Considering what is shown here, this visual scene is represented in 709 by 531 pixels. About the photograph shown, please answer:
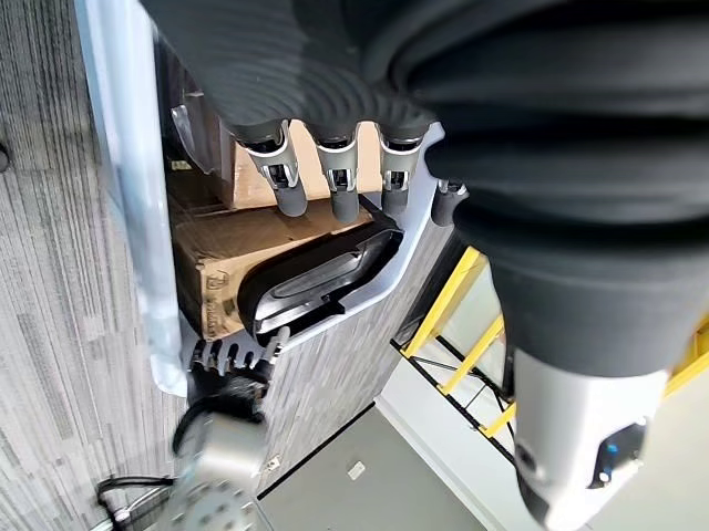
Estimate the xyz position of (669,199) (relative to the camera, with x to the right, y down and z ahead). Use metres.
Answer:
(0.039, -0.011, 0.044)

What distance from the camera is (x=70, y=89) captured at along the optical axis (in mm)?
521

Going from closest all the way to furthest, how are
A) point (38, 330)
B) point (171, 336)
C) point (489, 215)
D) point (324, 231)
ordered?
point (489, 215) < point (171, 336) < point (324, 231) < point (38, 330)

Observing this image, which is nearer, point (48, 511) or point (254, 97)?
point (254, 97)

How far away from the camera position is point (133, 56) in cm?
16.1

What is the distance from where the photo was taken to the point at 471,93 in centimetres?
5.2

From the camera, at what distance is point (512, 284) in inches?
2.47

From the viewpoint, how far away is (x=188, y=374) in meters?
0.372

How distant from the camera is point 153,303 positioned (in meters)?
0.259

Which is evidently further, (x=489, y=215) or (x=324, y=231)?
(x=324, y=231)

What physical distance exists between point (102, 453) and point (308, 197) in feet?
3.949

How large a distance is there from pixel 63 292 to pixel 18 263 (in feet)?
0.347

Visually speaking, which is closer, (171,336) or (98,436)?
(171,336)

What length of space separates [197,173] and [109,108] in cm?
27.1

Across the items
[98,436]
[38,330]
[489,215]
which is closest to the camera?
[489,215]

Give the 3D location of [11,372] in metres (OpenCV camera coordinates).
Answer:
(-0.749, 0.187, 0.736)

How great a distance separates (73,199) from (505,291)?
0.788 metres

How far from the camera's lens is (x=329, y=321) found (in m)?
0.526

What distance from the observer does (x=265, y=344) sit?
16.08 inches

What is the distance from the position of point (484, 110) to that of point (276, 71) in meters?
0.046

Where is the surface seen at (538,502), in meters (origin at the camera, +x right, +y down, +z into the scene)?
(0.041, 0.050, 0.080)

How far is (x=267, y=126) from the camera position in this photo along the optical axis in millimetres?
107

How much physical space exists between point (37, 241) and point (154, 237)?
0.599 m
